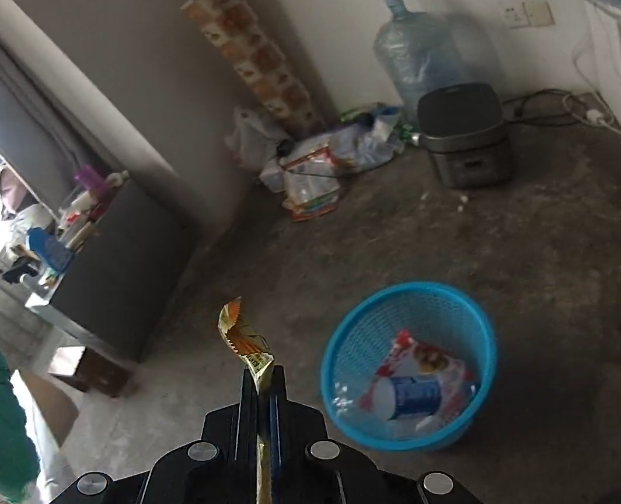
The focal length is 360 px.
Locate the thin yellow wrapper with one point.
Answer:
[250,345]

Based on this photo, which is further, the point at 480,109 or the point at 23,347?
the point at 23,347

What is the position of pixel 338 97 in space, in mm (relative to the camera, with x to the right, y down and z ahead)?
(131, -664, 1442)

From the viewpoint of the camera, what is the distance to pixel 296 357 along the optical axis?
0.82 m

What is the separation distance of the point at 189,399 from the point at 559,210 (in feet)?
3.56

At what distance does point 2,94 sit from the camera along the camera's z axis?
92.6 cm

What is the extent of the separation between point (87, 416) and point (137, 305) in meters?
0.50

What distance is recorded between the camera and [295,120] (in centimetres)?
138.9

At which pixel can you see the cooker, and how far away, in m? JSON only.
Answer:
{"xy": [468, 143], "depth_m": 0.766}

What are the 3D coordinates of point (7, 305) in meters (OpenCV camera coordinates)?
(-1.955, 0.290, 1.699)

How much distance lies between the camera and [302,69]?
4.519 ft

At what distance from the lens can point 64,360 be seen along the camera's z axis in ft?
3.40

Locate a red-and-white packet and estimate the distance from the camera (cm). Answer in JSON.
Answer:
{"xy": [425, 382], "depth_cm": 45.6}

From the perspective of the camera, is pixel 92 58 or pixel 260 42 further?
pixel 260 42

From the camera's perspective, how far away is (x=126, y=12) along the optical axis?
101.2 cm

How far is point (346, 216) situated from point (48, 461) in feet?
3.16

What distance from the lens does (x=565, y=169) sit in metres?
0.78

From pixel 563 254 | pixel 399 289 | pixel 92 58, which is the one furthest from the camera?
pixel 92 58

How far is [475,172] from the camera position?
2.730ft

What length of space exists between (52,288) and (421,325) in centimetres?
105.8

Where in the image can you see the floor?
(579, 260)
